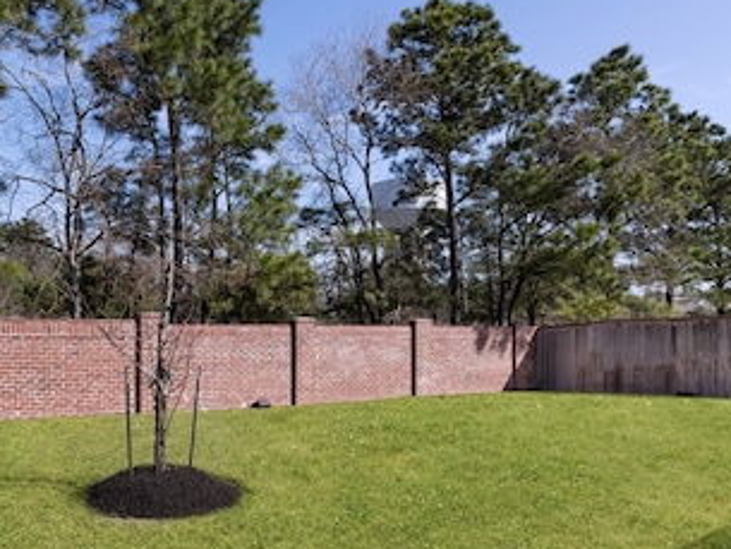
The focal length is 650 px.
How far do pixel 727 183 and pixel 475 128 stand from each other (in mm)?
12535

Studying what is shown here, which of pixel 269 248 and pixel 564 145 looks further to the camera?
pixel 564 145

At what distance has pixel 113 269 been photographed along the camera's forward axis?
16.1m

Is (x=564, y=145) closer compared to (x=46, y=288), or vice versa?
(x=46, y=288)

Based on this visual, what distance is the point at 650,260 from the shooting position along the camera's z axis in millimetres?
23175

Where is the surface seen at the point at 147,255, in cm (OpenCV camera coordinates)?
(-587, -50, 1652)

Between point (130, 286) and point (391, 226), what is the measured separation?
29.2ft

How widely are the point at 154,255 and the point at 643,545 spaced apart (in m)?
13.8

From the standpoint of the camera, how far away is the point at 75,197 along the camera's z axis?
15.2m

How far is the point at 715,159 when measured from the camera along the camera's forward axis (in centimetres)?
2716

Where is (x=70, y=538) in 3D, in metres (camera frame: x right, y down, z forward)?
(-2.17, 1.95, 4.35)

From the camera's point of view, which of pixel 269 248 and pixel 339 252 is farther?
pixel 339 252

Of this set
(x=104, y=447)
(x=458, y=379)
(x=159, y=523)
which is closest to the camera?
(x=159, y=523)

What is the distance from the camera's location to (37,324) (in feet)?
30.0

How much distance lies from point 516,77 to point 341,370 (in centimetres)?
1054

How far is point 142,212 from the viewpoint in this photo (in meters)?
16.7

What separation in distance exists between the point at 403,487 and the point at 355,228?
1363 cm

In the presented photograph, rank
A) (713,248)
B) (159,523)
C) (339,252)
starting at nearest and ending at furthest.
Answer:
(159,523) < (339,252) < (713,248)

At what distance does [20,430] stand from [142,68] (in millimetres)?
10362

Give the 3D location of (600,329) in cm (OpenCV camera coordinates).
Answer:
(521, 135, 1657)

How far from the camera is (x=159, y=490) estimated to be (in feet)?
17.0

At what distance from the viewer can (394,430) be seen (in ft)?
28.5

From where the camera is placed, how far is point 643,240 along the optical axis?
23647 millimetres
